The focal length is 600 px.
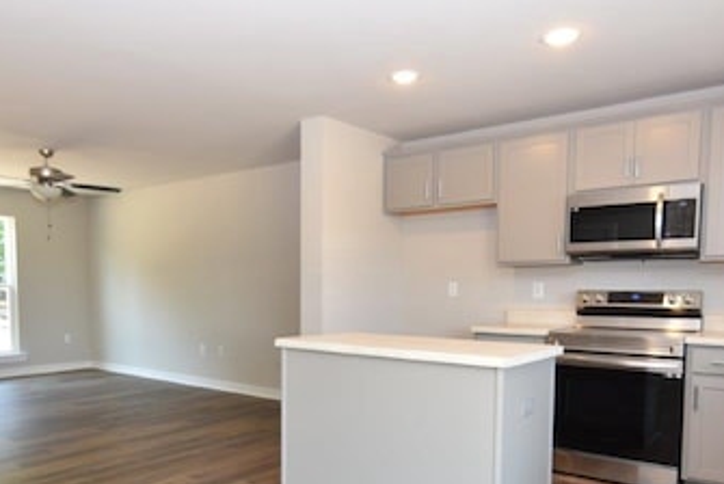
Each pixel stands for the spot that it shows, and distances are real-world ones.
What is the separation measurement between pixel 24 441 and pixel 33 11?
319cm

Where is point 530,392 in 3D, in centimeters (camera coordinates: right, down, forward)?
(74, 67, 262)

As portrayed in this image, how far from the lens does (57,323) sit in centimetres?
784

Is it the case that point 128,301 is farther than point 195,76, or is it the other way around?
point 128,301

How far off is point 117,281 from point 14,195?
1.63 meters

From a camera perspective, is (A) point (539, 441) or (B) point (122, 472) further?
(B) point (122, 472)

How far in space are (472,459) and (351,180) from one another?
2.54m

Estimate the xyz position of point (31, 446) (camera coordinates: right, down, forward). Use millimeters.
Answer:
(-2441, 1509, 4213)

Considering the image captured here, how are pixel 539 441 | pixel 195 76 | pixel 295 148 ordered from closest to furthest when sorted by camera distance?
pixel 539 441 < pixel 195 76 < pixel 295 148

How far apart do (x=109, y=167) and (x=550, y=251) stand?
442 cm

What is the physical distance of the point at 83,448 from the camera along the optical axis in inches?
165

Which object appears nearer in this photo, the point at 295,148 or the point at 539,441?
the point at 539,441

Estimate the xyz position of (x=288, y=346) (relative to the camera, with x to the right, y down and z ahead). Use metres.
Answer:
(-0.38, 0.54, 3.02)

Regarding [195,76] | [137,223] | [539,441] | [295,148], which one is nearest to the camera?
[539,441]

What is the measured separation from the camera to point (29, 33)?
293 cm

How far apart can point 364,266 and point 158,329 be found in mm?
3752

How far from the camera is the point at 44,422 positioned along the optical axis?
4.95 metres

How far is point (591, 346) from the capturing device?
3624mm

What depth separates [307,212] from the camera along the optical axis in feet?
14.2

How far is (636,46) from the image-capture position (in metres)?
3.12

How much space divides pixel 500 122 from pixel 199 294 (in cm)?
393

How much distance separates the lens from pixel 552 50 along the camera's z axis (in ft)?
10.4

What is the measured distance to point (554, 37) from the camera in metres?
3.00
